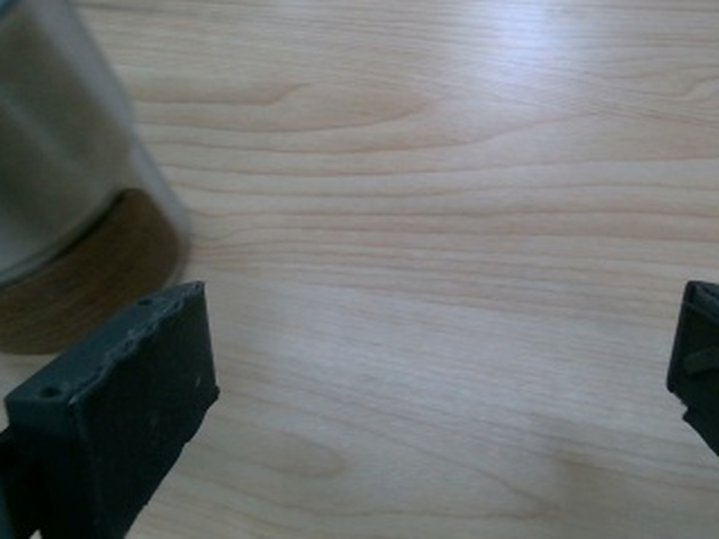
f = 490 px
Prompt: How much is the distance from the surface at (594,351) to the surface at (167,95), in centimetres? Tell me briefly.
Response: Roughly 17.9cm.

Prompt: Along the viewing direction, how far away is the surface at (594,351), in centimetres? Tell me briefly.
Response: 12.8cm, roughly.

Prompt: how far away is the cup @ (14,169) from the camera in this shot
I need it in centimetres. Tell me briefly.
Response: Roughly 9.2cm from the viewpoint.

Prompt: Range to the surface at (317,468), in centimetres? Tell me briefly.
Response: Close to 12.1cm.

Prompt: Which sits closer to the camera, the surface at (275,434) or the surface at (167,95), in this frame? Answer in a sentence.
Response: The closer one is the surface at (275,434).

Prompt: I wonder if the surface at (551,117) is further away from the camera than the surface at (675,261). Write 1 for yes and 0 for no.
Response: 1

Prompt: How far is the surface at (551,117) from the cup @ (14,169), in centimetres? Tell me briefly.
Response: Roughly 15.8cm.

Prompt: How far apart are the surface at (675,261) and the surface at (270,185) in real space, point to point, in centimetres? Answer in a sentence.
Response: It's about 13.0cm.

